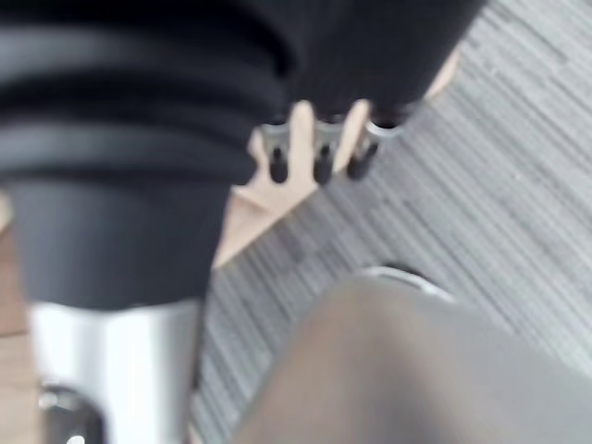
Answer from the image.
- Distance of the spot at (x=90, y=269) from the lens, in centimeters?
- 6.8 cm.
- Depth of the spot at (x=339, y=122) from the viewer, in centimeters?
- 11.6 cm.
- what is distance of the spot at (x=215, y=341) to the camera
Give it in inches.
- 27.4 in.
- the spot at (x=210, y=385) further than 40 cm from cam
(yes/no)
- Yes.
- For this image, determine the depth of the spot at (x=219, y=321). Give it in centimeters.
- 69.8 cm.
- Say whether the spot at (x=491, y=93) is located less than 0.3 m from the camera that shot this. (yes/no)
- No.
